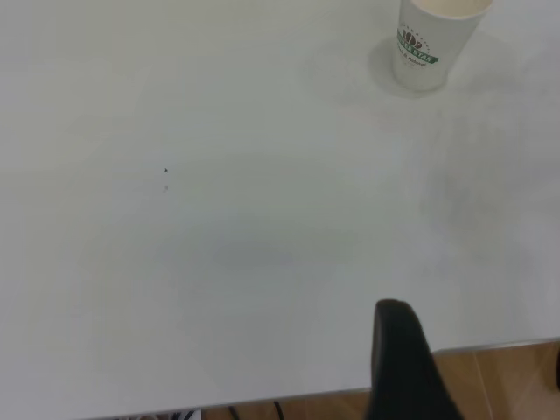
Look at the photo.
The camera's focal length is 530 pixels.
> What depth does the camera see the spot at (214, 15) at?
About 0.64 metres from the camera.
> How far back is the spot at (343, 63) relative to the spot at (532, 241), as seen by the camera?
The gap is 0.09 metres.
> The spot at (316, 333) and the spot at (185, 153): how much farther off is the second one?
Around 0.08 metres deeper.
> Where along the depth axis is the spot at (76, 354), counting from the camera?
The camera is 0.47 metres from the spot at (76, 354).
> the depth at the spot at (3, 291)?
The camera is 0.50 metres from the spot at (3, 291).
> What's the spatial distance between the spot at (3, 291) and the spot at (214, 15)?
Around 0.38 metres, point to point.
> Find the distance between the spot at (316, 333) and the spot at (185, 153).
0.23 metres or so.
